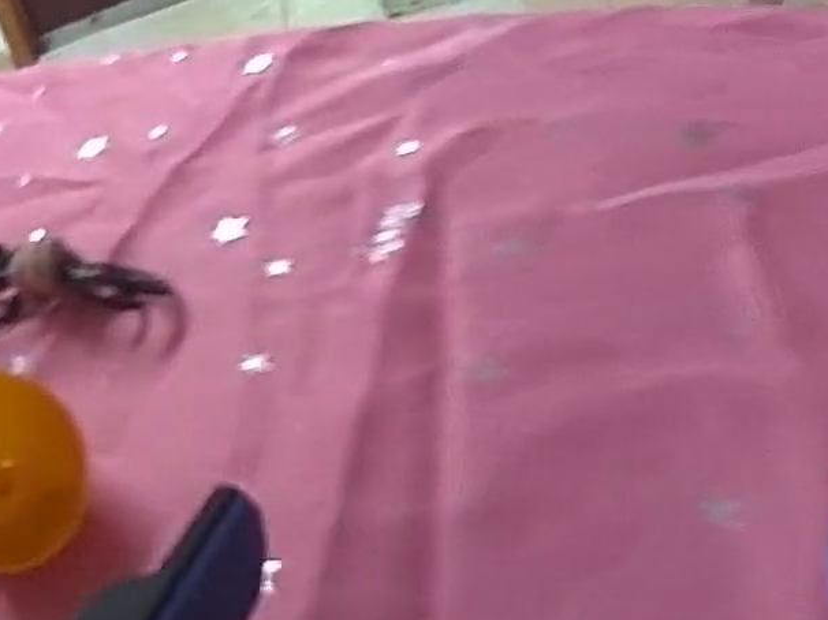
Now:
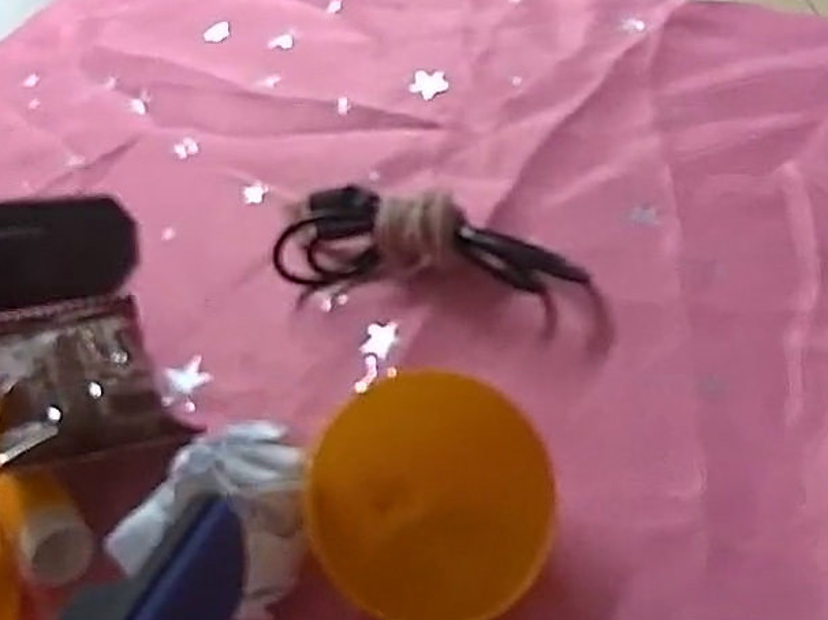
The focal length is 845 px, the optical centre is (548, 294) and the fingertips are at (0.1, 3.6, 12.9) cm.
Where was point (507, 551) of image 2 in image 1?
[54, 507]
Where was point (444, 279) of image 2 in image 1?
[70, 310]
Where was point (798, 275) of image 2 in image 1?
[347, 255]
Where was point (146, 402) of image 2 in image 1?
out of view
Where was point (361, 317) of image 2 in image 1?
[12, 351]
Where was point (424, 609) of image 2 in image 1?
out of view
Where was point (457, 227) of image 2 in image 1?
[66, 266]
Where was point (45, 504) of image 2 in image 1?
out of view
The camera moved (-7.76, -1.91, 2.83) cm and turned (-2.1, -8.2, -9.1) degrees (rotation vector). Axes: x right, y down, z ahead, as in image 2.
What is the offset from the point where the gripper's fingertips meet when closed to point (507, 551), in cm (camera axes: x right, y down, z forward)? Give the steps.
Same point in image 1: (54, 507)
Lens distortion: too large to triangulate
Depth by eye ≈ 13.6 cm
Right of the camera ≈ -0.7 cm
Down from the camera ≈ 4.3 cm
Offset = (right, down, depth) - fingertips = (-0.7, 4.3, 13.6) - (0.1, 3.6, 12.9) = (-0.8, 0.7, 0.7) cm
Between the fingers? yes
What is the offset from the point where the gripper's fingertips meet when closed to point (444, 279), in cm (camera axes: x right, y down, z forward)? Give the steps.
Same point in image 1: (70, 310)
Lens distortion: too large to triangulate
Depth by eye ≈ 20.2 cm
Right of the camera = (x - centre x) × depth / focal length = (444 - 548) × 20.2 / 845 = -2.5 cm
Down from the camera = (y - centre y) × depth / focal length = (279 - 294) × 20.2 / 845 = -0.4 cm
Offset = (right, down, depth) - fingertips = (-2.5, -0.4, 20.2) - (0.1, 3.6, 12.9) = (-2.6, -4.0, 7.3) cm
Between the fingers? no
